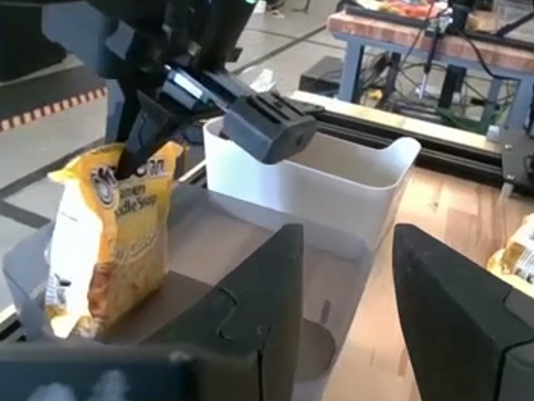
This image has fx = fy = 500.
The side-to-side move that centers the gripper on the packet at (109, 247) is 12.6 cm left.
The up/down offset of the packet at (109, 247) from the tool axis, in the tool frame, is 8.7 cm down.
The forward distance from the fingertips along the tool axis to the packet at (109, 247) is 15.3 cm.
